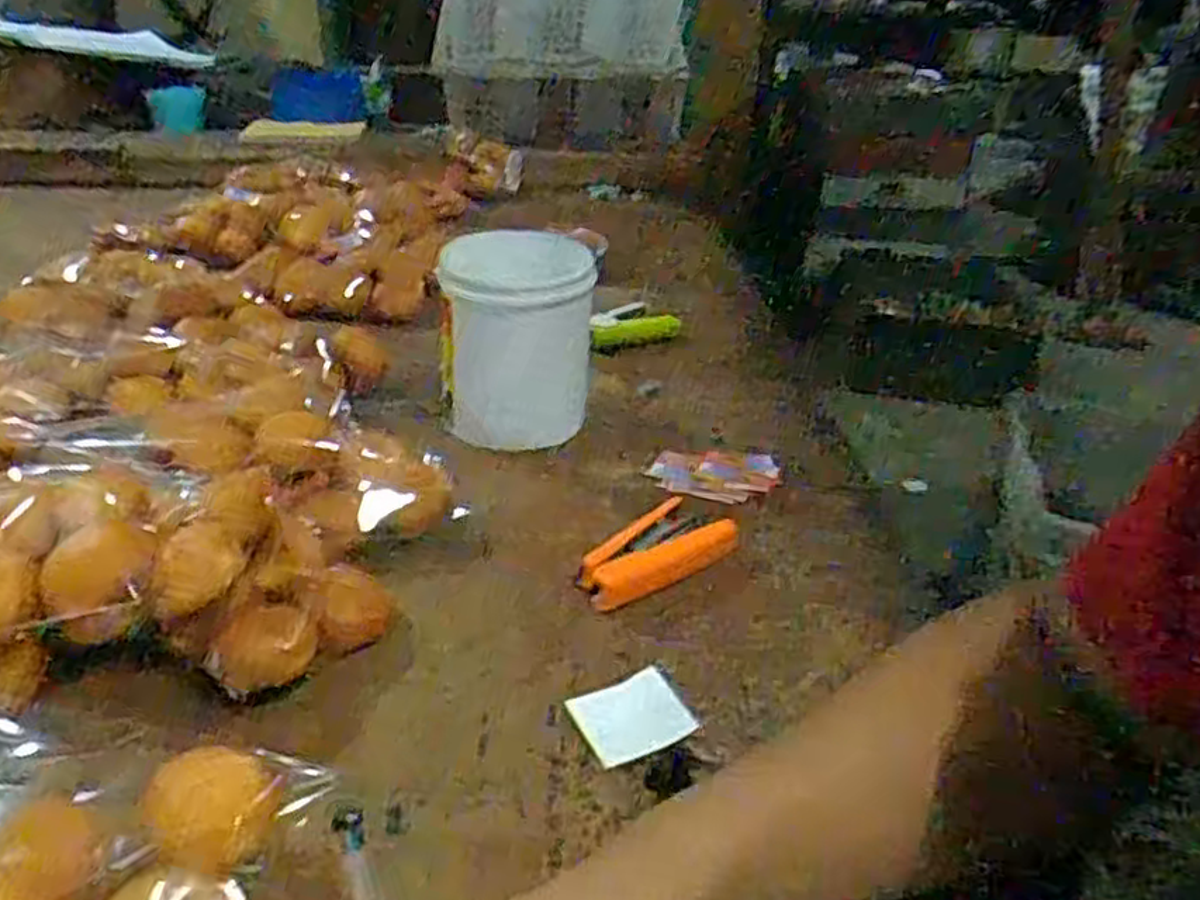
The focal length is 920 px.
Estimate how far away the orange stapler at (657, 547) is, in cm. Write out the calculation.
Endpoints: (593, 606), (733, 520)
Physical span ≈ 9.4 cm
Span in the image = √((733 − 593)² + (606 − 520)²) = 164 px
Depth = focal length × physical span ÷ span in the image = 920 × 9.4 ÷ 164 = 52.7 cm
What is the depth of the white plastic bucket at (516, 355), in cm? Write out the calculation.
Endpoints: (516, 229), (516, 453)
Physical span ≈ 16.0 cm
Span in the image = 453 − 229 = 224 px
Depth = focal length × physical span ÷ span in the image = 920 × 16.0 ÷ 224 = 65.7 cm
